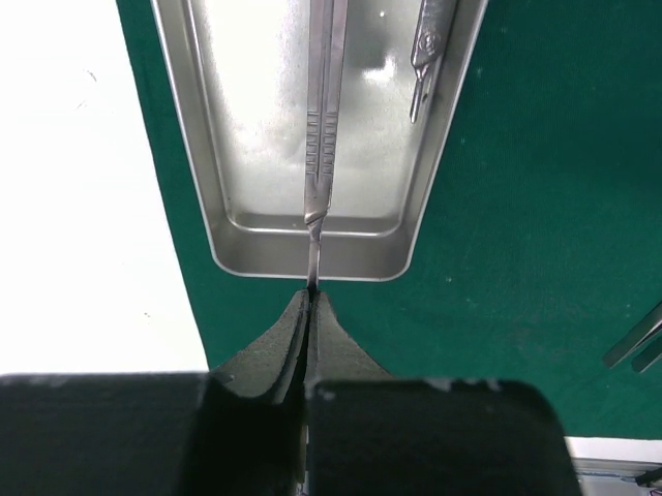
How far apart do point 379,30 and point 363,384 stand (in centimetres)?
13.6

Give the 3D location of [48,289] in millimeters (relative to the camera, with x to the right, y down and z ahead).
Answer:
(-176, 23, 252)

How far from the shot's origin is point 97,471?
0.029 meters

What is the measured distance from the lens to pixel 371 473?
0.029m

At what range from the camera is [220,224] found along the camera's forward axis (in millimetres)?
193

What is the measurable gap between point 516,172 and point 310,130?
10.1cm

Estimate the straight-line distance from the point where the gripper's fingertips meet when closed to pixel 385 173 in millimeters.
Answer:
68

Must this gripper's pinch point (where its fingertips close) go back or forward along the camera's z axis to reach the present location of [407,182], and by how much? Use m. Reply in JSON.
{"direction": "forward", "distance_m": 0.035}

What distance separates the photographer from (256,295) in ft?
0.813

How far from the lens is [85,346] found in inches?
11.88

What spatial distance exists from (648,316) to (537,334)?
0.066 m

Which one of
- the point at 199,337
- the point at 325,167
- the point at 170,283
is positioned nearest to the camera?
the point at 325,167

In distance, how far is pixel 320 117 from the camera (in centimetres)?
12.7

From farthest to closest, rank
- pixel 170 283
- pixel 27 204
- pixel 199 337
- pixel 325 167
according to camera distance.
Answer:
pixel 199 337, pixel 170 283, pixel 27 204, pixel 325 167

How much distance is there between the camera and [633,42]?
0.454 feet

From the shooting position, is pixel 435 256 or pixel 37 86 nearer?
pixel 37 86

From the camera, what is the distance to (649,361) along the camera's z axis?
29.0cm

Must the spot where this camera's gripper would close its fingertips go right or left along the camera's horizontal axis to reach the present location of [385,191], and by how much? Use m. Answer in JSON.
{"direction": "right", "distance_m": 0.031}

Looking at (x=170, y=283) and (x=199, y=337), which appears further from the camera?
(x=199, y=337)

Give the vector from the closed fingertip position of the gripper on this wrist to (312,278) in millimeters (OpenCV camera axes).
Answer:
(-1, -8, -4)

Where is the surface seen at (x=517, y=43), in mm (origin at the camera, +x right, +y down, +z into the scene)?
(65, -72, 139)

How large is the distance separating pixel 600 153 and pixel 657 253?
86 millimetres

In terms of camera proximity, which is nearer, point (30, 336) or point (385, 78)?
point (385, 78)

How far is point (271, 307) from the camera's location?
0.841 feet

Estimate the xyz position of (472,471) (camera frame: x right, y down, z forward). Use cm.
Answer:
(1.0, 1.6, 2.9)

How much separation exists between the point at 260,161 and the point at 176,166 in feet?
0.124

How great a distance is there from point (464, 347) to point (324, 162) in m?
0.207
